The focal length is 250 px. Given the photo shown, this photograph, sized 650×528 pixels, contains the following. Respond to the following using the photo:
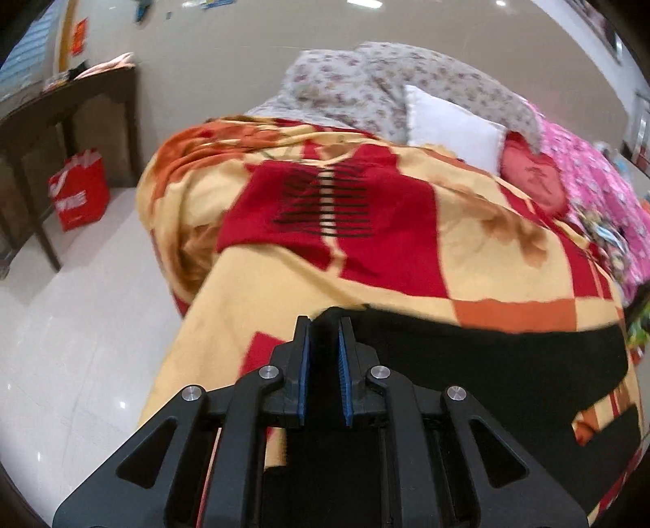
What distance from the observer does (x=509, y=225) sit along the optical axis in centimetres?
25.5

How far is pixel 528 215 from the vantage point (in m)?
0.37

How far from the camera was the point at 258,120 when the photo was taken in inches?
19.52

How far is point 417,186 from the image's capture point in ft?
0.84

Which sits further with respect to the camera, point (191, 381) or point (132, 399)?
point (132, 399)

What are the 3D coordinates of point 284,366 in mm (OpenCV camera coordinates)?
(-13, 37, 85)

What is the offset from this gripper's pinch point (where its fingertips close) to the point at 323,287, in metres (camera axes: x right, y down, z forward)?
(0.002, -0.016, 0.077)

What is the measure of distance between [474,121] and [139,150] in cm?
169.3

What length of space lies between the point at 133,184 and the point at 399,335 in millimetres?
1678

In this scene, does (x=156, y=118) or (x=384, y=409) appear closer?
(x=384, y=409)

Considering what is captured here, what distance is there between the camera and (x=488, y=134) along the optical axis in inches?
25.40

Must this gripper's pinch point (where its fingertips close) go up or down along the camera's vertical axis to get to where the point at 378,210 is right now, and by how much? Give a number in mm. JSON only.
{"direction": "up", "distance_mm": 94}

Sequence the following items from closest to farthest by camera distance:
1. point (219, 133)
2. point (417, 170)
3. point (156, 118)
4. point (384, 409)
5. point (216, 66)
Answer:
1. point (384, 409)
2. point (417, 170)
3. point (219, 133)
4. point (216, 66)
5. point (156, 118)

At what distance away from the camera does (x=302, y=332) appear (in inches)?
4.14

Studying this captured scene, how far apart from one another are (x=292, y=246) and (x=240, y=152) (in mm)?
208

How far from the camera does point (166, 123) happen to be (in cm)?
100.9

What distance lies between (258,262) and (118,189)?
5.330ft

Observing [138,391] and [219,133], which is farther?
[138,391]

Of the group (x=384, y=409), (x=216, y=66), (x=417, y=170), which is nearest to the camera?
(x=384, y=409)

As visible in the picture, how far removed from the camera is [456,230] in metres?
0.26

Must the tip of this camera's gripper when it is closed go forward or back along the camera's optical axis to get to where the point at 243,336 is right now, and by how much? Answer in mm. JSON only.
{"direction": "forward", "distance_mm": 35}

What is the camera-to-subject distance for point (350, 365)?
8.4 centimetres

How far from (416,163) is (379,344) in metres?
0.30

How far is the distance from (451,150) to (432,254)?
0.58 meters

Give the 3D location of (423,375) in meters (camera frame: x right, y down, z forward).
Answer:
(0.070, 0.076, 0.150)

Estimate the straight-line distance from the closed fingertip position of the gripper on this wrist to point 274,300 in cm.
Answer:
7.3

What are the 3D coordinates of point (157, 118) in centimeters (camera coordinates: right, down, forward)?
(-89.9, -80.7, 97.9)
